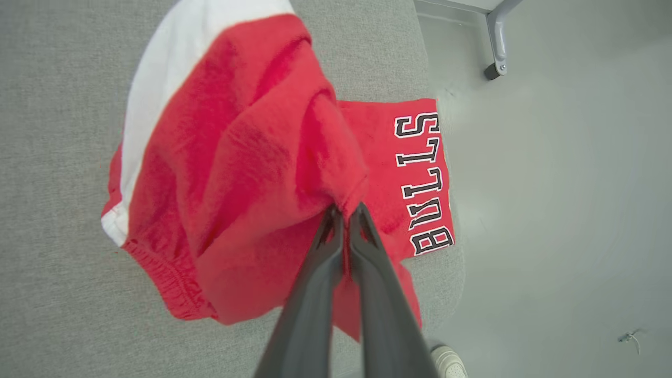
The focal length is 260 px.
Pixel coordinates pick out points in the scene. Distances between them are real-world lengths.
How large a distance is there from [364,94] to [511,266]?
0.807m

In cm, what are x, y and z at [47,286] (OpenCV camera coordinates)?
(-20.6, 7.1, 17.3)

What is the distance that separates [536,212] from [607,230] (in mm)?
317

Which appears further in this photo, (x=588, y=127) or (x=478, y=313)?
(x=588, y=127)

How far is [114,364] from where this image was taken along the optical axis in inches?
7.34

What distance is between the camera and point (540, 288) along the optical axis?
2.626ft

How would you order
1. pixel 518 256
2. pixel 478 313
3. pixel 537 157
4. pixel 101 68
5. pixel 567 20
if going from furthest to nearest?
pixel 567 20
pixel 537 157
pixel 518 256
pixel 478 313
pixel 101 68

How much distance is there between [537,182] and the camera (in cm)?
85.9

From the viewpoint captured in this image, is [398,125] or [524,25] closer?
[398,125]

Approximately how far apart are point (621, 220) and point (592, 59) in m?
0.633

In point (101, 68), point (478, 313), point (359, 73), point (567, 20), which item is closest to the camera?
point (101, 68)

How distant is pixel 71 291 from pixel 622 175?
1.546m

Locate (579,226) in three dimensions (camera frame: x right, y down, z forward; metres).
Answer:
(0.842, 0.134, 0.862)

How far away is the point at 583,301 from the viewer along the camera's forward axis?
2.747 feet

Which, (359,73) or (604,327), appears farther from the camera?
(604,327)

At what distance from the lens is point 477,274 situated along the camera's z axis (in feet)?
2.459

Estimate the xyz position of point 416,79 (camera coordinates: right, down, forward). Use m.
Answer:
(0.095, -0.127, 0.302)

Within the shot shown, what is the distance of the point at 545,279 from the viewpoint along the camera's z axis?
2.660 feet

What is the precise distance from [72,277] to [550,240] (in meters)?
1.119

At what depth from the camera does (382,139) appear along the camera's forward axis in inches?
9.65

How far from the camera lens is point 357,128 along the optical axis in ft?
0.788

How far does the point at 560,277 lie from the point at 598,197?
13.46 inches

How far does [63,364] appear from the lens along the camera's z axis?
0.574 feet
